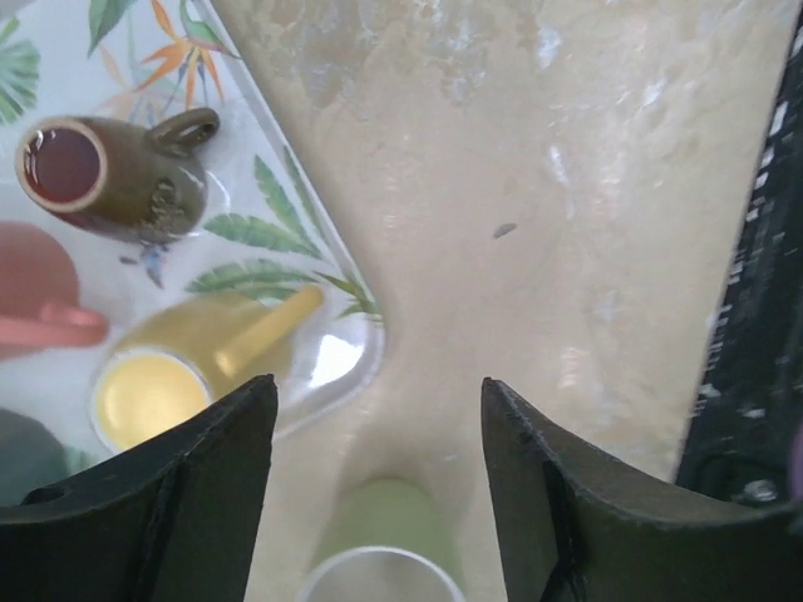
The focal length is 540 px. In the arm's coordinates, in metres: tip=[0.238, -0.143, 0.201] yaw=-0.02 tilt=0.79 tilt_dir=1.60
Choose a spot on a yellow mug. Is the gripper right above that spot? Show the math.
Yellow mug: pixel (208, 344)
Where the gripper would land: (406, 328)
Gap right in the picture ≈ -0.085 m
Gap up in the picture ≈ 0.001 m
Picture right, in the arm's axes = (cos(yaw), sin(yaw)) = (cos(-0.02), sin(-0.02)) = (1.000, -0.020)
Picture up, in the arm's axes = (-sin(yaw), cos(yaw)) = (0.020, 1.000)
Move = gap right · picture right + gap up · picture up = -0.085 · (1.000, -0.020) + 0.001 · (0.020, 1.000) = (-0.085, 0.003) m
Goal = tip + move = (0.238, -0.143) + (-0.085, 0.003) = (0.153, -0.140) m
Length of the move = √((-0.085)² + 0.003²) = 0.085 m
Lined up (within 0.02 m)? 0.085 ≥ 0.02, so no
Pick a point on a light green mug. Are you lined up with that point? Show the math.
Light green mug: pixel (382, 517)
Where the gripper would land: (406, 328)
Gap right in the picture ≈ -0.009 m
Gap up in the picture ≈ -0.092 m
Picture right, in the arm's axes = (cos(yaw), sin(yaw)) = (cos(-0.02), sin(-0.02)) = (1.000, -0.020)
Picture up, in the arm's axes = (-sin(yaw), cos(yaw)) = (0.020, 1.000)
Move = gap right · picture right + gap up · picture up = -0.009 · (1.000, -0.020) + (-0.092) · (0.020, 1.000) = (-0.011, -0.092) m
Goal = tip + move = (0.238, -0.143) + (-0.011, -0.092) = (0.227, -0.235) m
Length of the move = √((-0.011)² + (-0.092)²) = 0.093 m
Lined up (within 0.02 m)? 0.093 ≥ 0.02, so no
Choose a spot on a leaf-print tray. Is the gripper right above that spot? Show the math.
Leaf-print tray: pixel (127, 59)
Where the gripper would land: (406, 328)
Gap right in the picture ≈ -0.166 m
Gap up in the picture ≈ 0.160 m
Picture right, in the arm's axes = (cos(yaw), sin(yaw)) = (cos(-0.02), sin(-0.02)) = (1.000, -0.020)
Picture up, in the arm's axes = (-sin(yaw), cos(yaw)) = (0.020, 1.000)
Move = gap right · picture right + gap up · picture up = -0.166 · (1.000, -0.020) + 0.160 · (0.020, 1.000) = (-0.163, 0.163) m
Goal = tip + move = (0.238, -0.143) + (-0.163, 0.163) = (0.075, 0.020) m
Length of the move = √((-0.163)² + 0.163²) = 0.231 m
Lined up (within 0.02 m)? 0.231 ≥ 0.02, so no
